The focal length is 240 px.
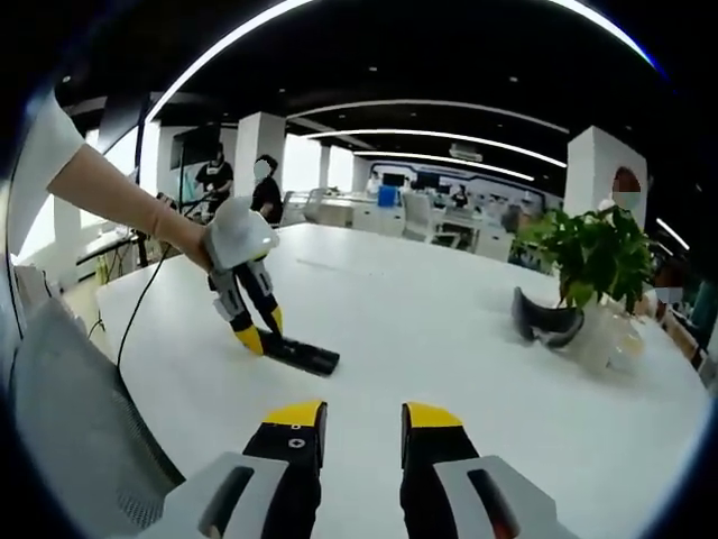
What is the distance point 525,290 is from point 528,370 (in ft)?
1.469

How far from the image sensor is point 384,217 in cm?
266.3

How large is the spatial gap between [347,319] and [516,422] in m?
0.320

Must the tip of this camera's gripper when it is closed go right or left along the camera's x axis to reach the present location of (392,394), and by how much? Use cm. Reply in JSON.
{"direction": "right", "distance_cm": 2.8}

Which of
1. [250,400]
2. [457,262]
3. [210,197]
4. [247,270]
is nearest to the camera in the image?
[250,400]

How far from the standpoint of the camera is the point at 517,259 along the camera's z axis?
2712 millimetres

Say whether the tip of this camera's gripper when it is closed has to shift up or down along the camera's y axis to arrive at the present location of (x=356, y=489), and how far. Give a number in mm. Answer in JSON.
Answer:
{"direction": "down", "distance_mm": 123}

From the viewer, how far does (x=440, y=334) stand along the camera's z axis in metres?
0.395

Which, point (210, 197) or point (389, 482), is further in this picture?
point (210, 197)

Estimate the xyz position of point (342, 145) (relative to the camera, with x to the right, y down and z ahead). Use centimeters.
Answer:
(-38.0, -313.0, 456.6)

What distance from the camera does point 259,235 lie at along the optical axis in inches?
9.78

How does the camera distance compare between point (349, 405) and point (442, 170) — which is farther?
point (442, 170)

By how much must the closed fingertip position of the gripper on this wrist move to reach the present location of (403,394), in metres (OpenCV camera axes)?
(0.042, 0.077, 0.140)

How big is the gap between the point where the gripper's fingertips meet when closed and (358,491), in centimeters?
12.7

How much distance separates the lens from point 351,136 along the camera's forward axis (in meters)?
4.457

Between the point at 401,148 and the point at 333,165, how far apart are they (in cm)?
156.4

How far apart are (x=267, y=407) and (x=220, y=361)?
11.0 centimetres

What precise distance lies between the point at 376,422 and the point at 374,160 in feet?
17.667

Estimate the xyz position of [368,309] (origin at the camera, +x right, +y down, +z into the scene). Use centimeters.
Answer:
(1.7, 4.3, 45.7)

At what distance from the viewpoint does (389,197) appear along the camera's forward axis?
10.790ft

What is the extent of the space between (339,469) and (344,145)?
18.142 feet

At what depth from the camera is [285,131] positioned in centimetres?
346.8

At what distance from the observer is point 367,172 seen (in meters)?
4.713

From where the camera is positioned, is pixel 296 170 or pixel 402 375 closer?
pixel 402 375

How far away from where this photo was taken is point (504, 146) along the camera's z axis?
313.8cm

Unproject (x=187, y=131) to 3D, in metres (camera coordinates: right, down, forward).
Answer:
(-1.302, -1.176, 1.143)

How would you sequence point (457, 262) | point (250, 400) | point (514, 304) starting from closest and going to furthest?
point (250, 400) < point (514, 304) < point (457, 262)
